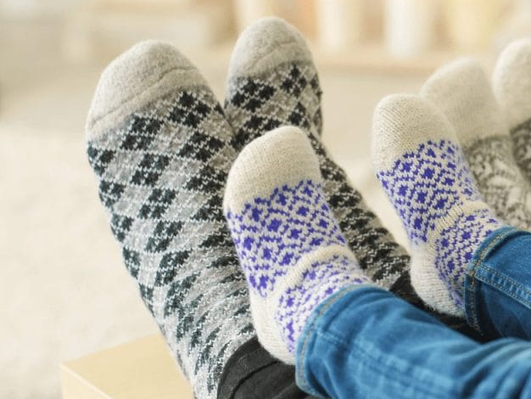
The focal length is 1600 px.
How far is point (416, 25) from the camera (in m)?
2.612
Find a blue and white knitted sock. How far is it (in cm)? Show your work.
Location: (286, 236)
Edge pixels: (274, 130), (294, 362)
Size in the image = sqrt((294 - 274)**2 + (362 - 130)**2) = 233 px
True size ~ 18.1 cm
Distance from the camera = focal length * true size / size in the image = 1600 * 18.1 / 233 = 124.3 cm
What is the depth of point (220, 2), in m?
2.853
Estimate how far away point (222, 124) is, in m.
1.422
